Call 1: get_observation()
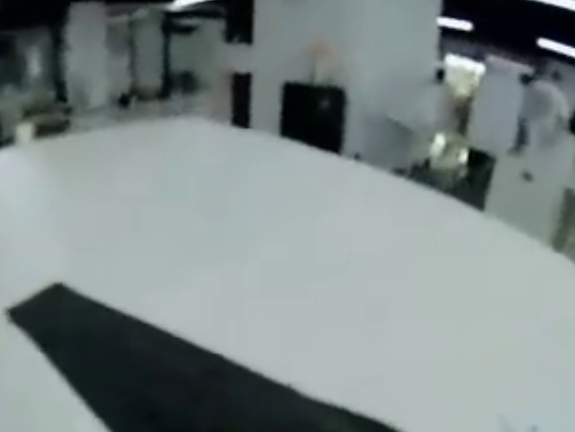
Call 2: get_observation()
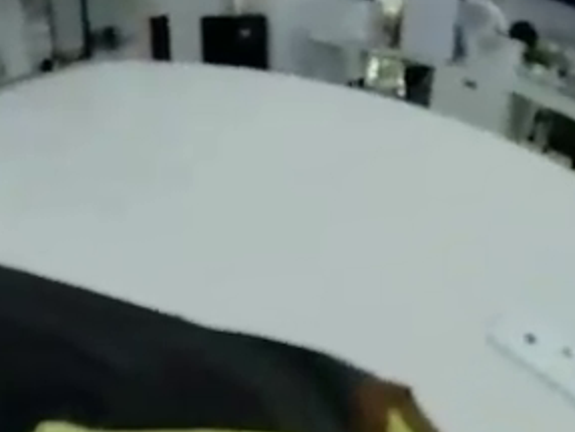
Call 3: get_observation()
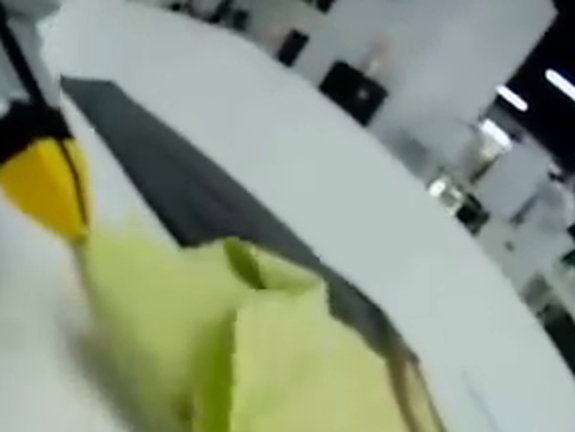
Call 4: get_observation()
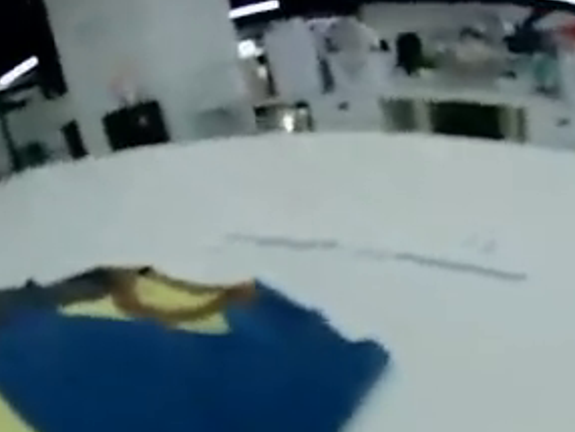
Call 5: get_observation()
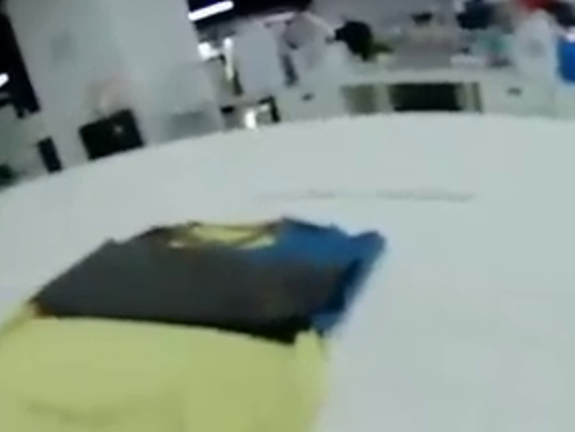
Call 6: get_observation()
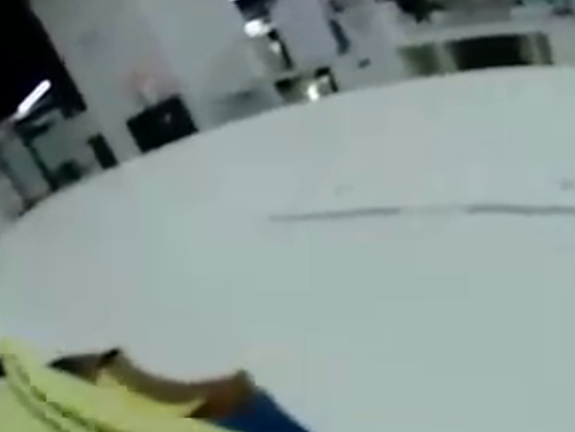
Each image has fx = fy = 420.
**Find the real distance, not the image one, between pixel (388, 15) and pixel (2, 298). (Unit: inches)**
~88.1 in.

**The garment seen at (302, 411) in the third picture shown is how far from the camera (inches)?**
~8.9 in.

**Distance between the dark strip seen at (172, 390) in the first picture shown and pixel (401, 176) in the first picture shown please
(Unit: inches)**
~107.1 in.

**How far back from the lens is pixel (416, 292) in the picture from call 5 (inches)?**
~12.1 in.

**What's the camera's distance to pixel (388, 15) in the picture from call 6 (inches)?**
~82.7 in.

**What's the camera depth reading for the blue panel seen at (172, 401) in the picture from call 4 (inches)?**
~8.1 in.

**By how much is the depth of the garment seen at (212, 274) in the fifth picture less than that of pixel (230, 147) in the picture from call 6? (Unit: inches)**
18.2 in.

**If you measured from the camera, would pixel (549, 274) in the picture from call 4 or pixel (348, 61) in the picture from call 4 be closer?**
Pixel (549, 274) in the picture from call 4.

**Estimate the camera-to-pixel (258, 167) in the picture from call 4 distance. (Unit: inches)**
~29.7 in.

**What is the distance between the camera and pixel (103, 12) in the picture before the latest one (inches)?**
~96.2 in.

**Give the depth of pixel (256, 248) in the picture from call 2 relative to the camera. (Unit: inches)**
~13.8 in.

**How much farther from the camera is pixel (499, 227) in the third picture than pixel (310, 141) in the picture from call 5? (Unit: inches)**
50.2 in.

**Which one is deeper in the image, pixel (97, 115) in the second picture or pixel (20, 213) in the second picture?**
Pixel (97, 115) in the second picture.

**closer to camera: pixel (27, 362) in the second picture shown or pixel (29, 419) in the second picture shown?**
Pixel (29, 419) in the second picture shown.

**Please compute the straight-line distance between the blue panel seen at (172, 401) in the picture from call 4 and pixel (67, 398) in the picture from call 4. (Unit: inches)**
~2.8 in.

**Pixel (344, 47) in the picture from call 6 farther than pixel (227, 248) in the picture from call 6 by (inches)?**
~75.3 in.

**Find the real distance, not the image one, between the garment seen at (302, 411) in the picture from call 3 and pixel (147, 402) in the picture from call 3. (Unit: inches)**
~3.8 in.

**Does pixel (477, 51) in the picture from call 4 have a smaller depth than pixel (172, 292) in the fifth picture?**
No.

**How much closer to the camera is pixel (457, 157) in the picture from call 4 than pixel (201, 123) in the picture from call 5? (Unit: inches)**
86.0 in.

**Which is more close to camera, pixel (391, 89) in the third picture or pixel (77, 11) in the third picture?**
Pixel (77, 11) in the third picture.

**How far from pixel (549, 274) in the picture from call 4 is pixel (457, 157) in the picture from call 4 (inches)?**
~16.9 in.

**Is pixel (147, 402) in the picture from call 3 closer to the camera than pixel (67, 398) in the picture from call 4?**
Yes.

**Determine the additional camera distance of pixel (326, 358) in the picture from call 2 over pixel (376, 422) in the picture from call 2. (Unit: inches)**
~1.5 in.

